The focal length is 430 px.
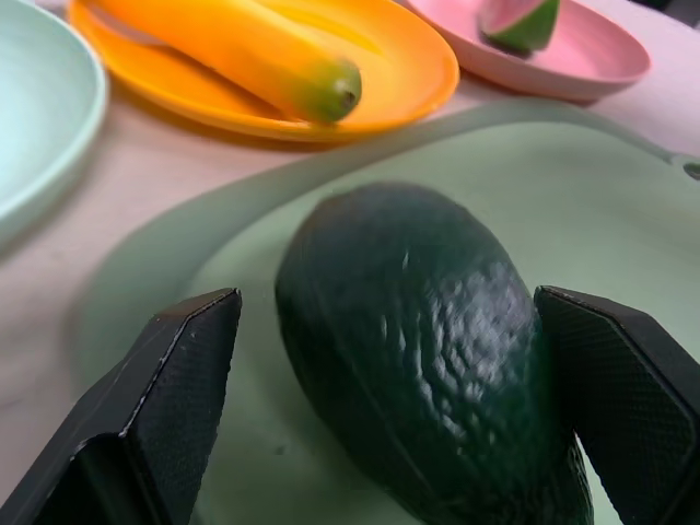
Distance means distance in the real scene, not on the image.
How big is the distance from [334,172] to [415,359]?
122mm

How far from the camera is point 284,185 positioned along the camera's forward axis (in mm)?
170

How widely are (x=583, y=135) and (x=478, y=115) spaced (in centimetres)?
6.5

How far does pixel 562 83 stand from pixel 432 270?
0.242 m

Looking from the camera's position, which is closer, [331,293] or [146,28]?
[331,293]

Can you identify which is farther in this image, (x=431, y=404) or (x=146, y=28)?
(x=146, y=28)

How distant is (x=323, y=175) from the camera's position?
179 millimetres

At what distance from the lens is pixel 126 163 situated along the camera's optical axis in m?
0.163

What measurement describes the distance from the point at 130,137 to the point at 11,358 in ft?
0.330

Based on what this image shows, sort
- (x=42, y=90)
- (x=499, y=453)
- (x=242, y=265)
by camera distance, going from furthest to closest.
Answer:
1. (x=42, y=90)
2. (x=242, y=265)
3. (x=499, y=453)

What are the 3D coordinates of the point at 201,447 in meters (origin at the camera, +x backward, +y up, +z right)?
(-0.077, -0.033, -0.027)

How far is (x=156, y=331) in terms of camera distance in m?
0.073

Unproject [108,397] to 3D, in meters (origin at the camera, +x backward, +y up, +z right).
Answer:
(-0.061, -0.019, -0.034)

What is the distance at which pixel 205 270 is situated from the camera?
0.132 metres

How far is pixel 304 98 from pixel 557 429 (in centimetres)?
14.1

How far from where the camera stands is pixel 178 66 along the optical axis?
0.203 metres

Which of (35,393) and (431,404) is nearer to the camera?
(431,404)

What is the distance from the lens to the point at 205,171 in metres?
0.169

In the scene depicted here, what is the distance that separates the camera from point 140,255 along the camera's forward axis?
0.439ft

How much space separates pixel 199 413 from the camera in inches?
3.01

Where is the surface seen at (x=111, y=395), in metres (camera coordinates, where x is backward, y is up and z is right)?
(-0.061, -0.019, -0.034)

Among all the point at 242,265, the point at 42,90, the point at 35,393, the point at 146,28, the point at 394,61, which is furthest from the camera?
the point at 394,61

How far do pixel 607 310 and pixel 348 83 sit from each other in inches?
4.85
